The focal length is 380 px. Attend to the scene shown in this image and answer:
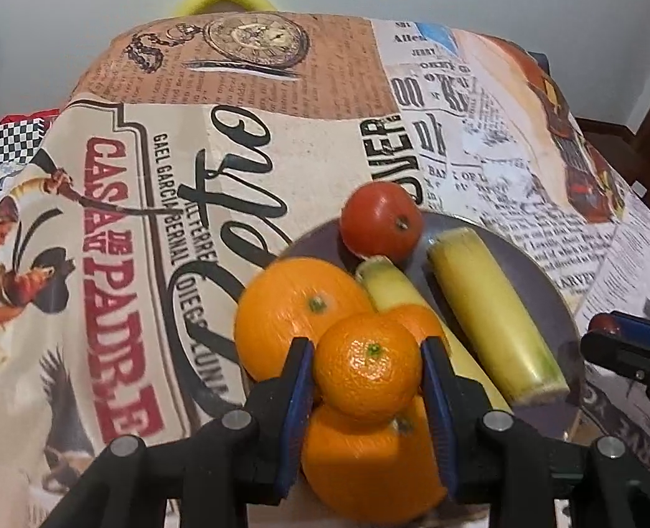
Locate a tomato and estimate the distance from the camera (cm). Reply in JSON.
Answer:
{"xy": [381, 220], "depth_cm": 20.5}

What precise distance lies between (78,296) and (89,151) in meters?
0.14

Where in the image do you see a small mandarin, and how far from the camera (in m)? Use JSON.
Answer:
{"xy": [368, 369], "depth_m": 0.099}

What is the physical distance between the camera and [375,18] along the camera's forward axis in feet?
3.47

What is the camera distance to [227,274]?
23.0cm

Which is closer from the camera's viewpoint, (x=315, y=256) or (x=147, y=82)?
(x=315, y=256)

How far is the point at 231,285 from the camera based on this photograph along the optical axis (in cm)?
22.5

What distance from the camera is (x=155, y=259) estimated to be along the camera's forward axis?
0.24 metres

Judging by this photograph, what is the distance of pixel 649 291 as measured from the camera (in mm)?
240

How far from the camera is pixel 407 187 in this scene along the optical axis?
292 millimetres

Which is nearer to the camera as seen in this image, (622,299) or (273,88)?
(622,299)

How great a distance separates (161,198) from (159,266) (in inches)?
2.65

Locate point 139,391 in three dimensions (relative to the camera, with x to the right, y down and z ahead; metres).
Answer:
(-0.100, 0.067, 0.178)

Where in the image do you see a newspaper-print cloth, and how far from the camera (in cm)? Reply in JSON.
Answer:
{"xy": [119, 236], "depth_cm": 24.6}

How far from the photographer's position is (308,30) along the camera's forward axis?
42.5 centimetres

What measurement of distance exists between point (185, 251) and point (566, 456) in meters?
0.23

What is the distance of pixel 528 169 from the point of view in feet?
1.06

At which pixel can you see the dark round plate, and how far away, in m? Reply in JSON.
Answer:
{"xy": [556, 304], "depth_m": 0.208}

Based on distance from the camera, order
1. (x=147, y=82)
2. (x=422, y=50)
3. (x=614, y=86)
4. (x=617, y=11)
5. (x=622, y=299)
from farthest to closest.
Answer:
(x=614, y=86) > (x=617, y=11) > (x=422, y=50) > (x=147, y=82) > (x=622, y=299)

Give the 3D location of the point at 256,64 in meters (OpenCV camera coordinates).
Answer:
(-0.079, -0.213, 0.370)

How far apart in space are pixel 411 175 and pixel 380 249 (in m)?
0.12
